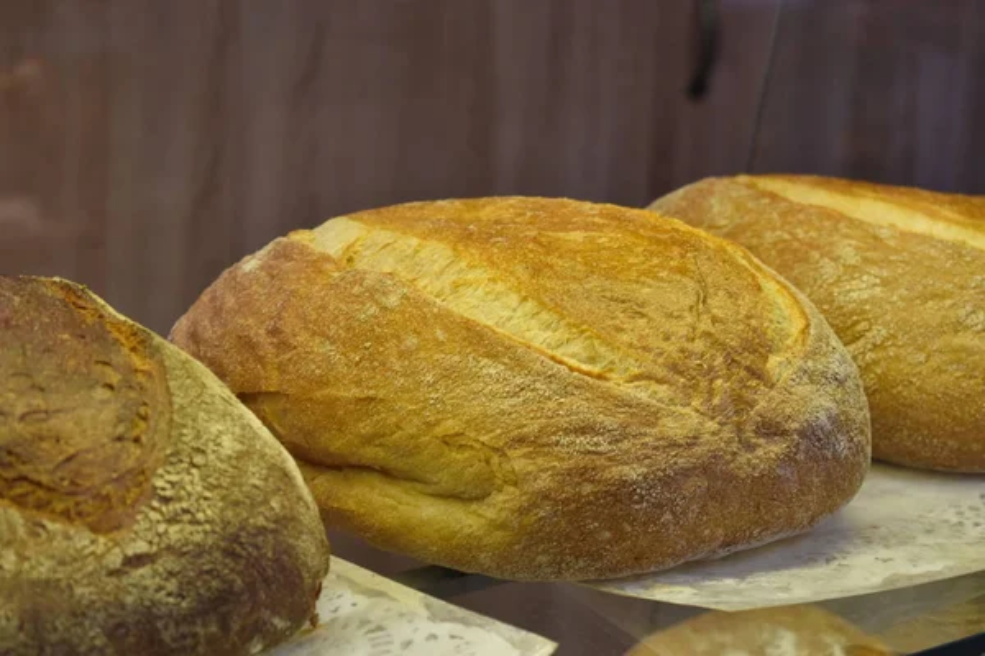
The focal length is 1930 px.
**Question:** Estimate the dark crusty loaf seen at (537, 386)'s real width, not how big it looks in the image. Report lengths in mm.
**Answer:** Approximately 145mm.

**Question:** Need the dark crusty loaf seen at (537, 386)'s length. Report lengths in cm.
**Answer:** Somewhere around 27.0cm.

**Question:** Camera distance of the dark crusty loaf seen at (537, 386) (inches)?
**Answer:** Somewhere near 28.2in.

